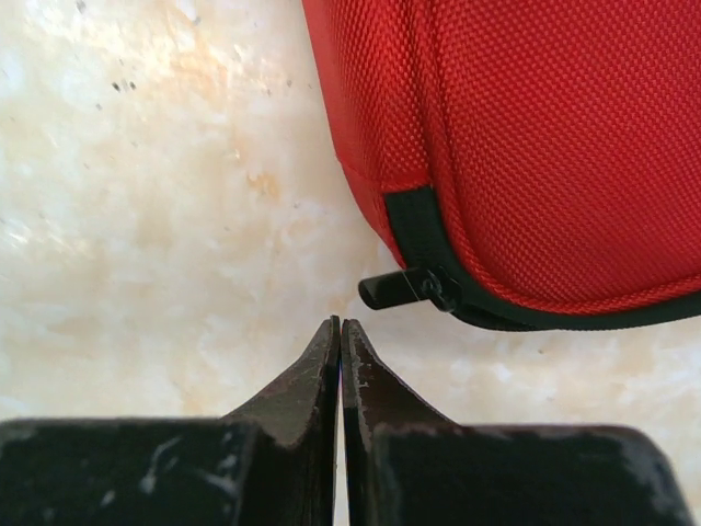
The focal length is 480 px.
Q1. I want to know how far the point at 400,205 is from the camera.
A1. 11.4 centimeters

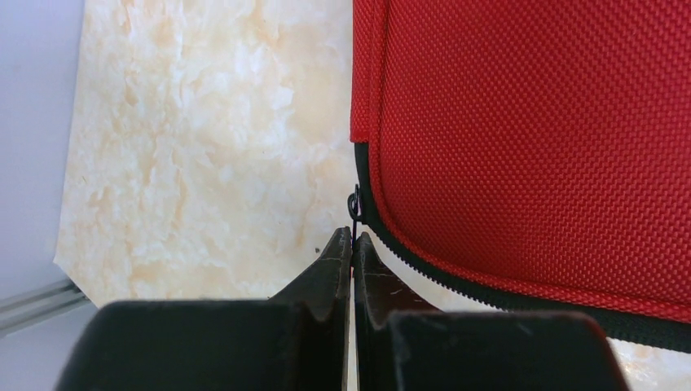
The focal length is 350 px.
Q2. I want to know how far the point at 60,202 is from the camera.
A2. 41.5 centimeters

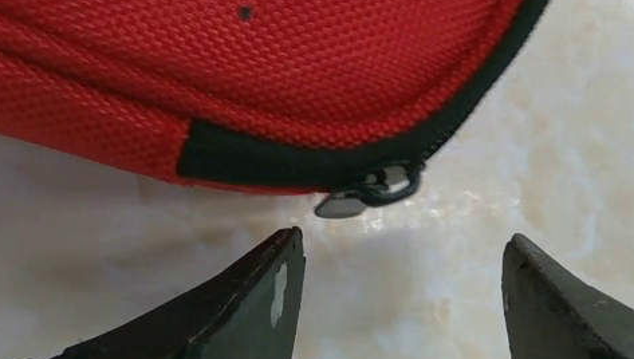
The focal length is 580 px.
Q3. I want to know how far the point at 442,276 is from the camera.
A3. 19.0 centimeters

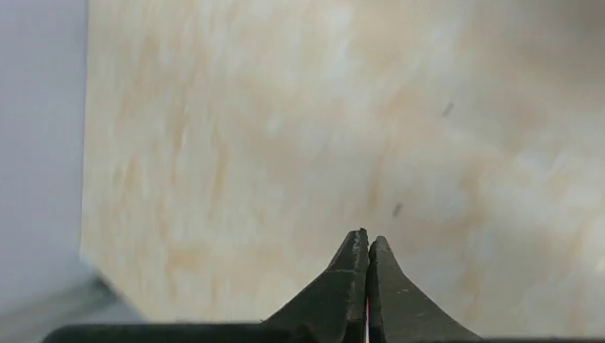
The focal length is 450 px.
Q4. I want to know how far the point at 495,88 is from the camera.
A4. 20.6 centimeters

